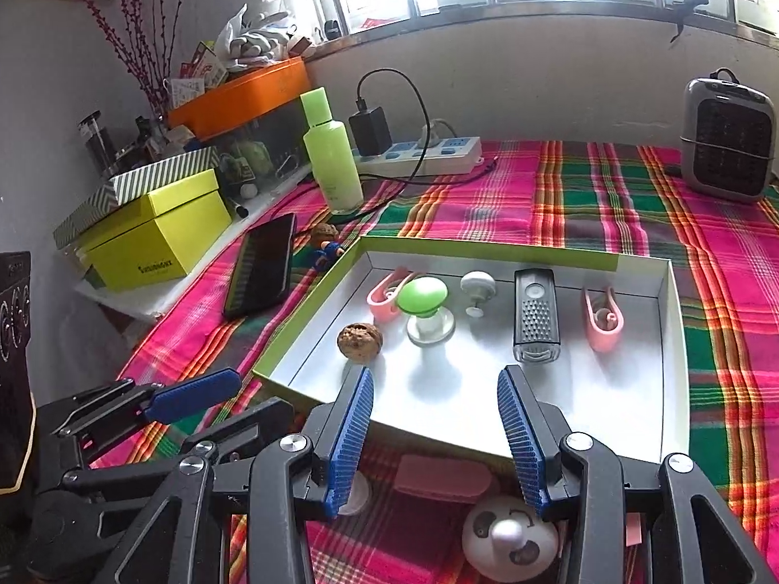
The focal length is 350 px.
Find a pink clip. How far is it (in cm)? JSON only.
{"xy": [382, 298], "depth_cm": 26.3}
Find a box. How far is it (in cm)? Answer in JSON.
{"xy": [152, 239], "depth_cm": 36.5}
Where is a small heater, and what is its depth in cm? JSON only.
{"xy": [722, 172], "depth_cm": 26.8}
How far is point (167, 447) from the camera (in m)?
0.20
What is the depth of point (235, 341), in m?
0.28
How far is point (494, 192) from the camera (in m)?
0.37
